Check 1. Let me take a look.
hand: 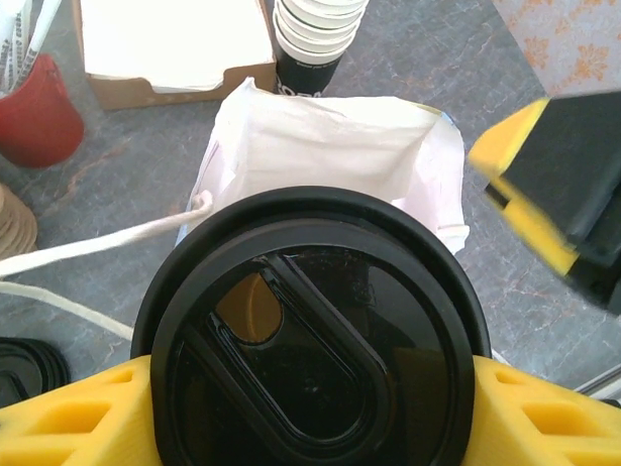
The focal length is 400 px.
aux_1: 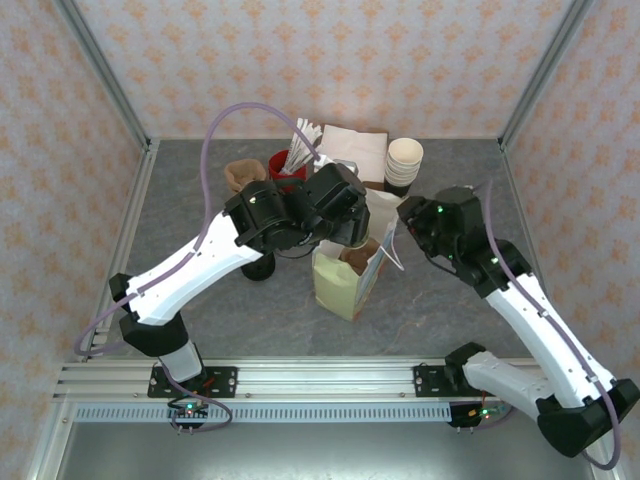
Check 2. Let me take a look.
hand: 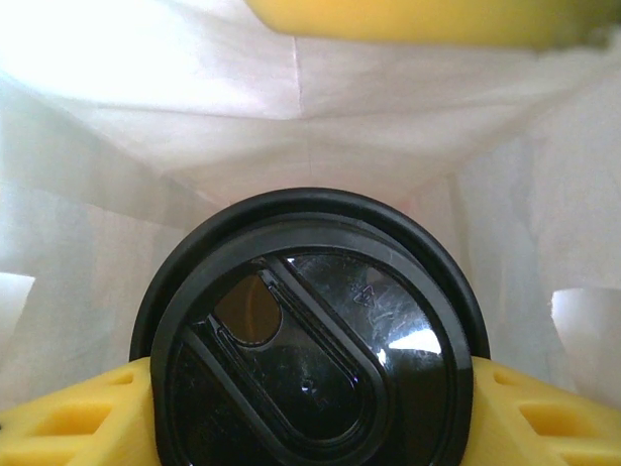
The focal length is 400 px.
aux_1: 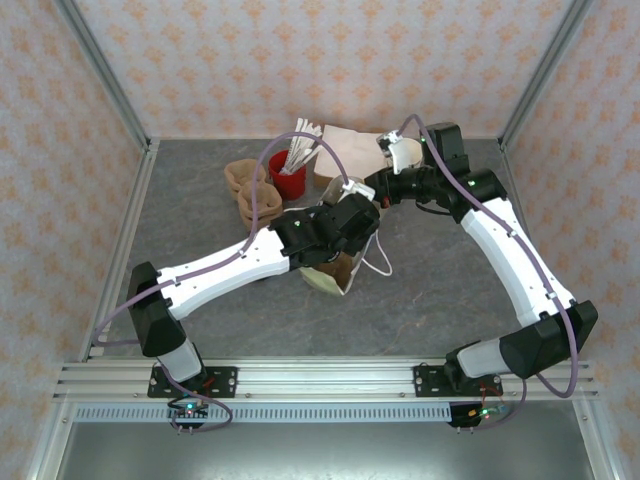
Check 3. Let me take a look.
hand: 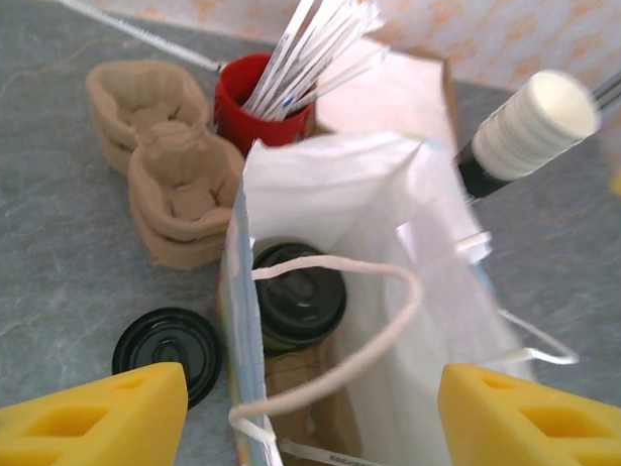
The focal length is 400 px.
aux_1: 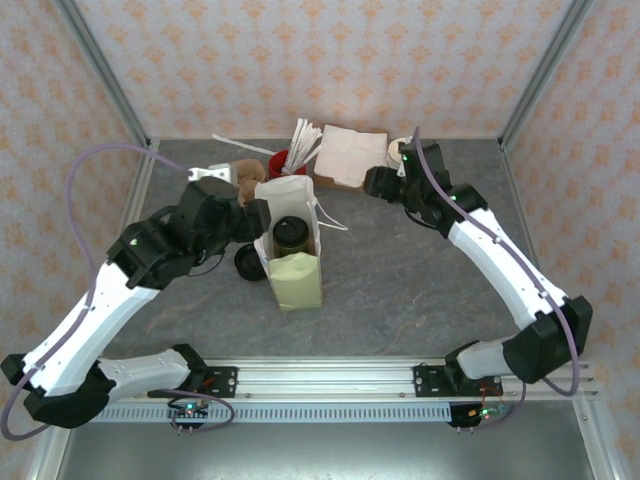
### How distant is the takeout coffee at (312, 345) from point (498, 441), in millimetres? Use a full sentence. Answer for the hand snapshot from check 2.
The 3D distance between point (498, 441) and the takeout coffee at (312, 345) comes to 38 mm.

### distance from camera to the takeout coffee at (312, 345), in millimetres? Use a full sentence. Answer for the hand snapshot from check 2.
The takeout coffee at (312, 345) appears at a camera distance of 83 mm.

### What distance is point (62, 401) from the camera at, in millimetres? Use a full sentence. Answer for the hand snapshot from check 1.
The distance between the lens and point (62, 401) is 71 mm.

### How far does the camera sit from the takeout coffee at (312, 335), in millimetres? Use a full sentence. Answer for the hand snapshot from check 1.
The distance from the camera to the takeout coffee at (312, 335) comes out to 80 mm.

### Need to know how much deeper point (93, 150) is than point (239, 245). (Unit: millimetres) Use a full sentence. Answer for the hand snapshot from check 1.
Seen from the camera, point (93, 150) lies further off than point (239, 245) by about 371 mm.

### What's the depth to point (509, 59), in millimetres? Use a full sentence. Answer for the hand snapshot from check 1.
Judging by eye, point (509, 59) is 598 mm from the camera.

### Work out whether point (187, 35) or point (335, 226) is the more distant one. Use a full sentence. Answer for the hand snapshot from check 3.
Of point (187, 35) and point (335, 226), the more distant from the viewpoint is point (187, 35).

